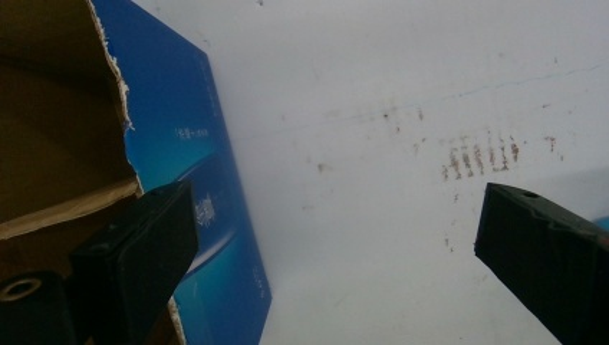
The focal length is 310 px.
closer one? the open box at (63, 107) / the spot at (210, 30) the open box at (63, 107)
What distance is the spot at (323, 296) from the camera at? 0.319 m
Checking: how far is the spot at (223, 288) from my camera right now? 0.206 m
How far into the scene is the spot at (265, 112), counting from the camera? 0.290 m
